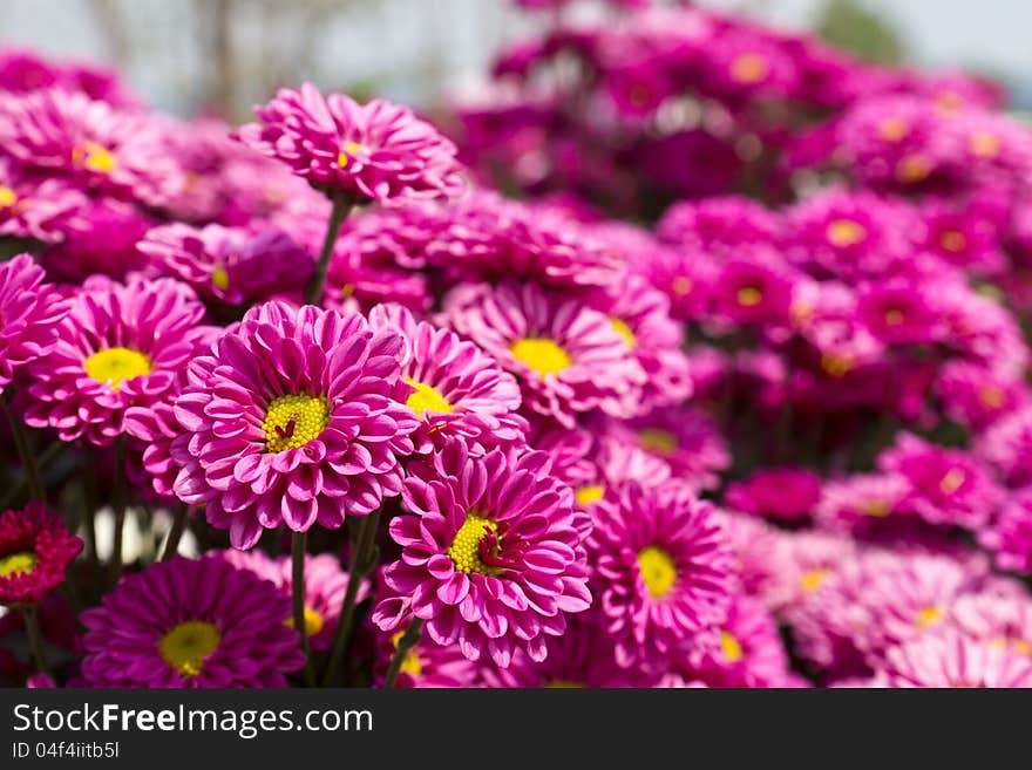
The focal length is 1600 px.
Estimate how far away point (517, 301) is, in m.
0.43
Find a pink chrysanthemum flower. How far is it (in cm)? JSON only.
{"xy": [293, 423], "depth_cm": 34.6}
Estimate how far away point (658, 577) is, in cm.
42.3
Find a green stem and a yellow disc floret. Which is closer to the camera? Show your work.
Green stem: at (351, 594), depth ≈ 38.5 cm
Yellow disc floret: at (294, 421), depth ≈ 34.8 cm
Comparison: 34.8 < 38.5
Closer: yellow disc floret
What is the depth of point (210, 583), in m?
0.40
